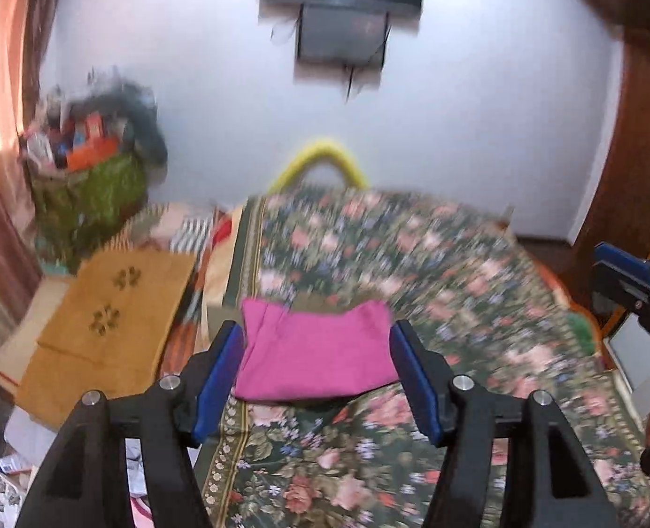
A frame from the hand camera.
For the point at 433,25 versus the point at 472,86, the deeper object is the point at 472,86.
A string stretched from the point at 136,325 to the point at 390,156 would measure 138 centimetres.
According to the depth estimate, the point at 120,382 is 38 centimetres from the camera.
